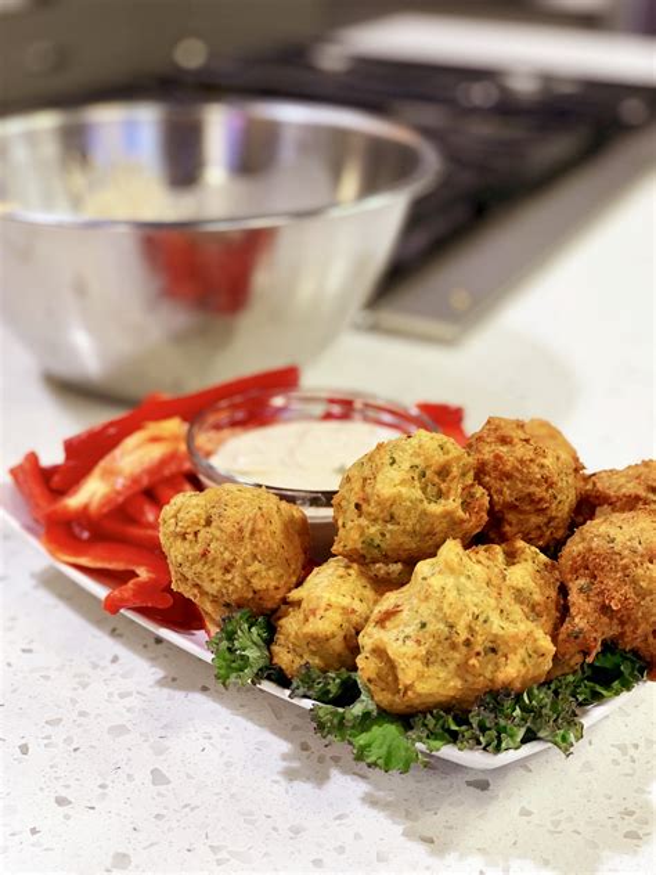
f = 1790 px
The straight-line distance between the fried falafel ball at pixel <462, 629> and the spot at pixel <35, 608> is 161 mm.
Measured from the camera, the sliced red pepper at pixel <152, 411> is 570 mm away.
As for the fried falafel ball at pixel <462, 629> and the dipping sauce in cup at pixel <296, 445>, the farther away is the dipping sauce in cup.
Seen from the camera, of the spot at pixel <126, 453> and the spot at pixel <543, 708> the further one is the spot at pixel <126, 453>.
The depth of the spot at pixel <110, 302> is 625 mm.
From where the picture was taken, the spot at pixel <35, 608> is about 541 mm away.
